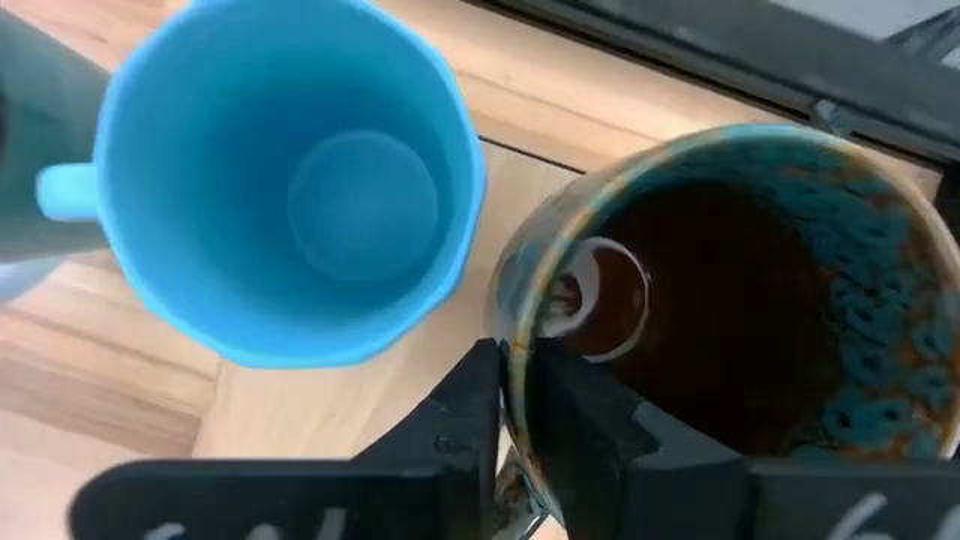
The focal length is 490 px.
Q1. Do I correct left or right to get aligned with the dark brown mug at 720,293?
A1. Right

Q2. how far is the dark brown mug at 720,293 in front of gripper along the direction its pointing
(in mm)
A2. 63 mm

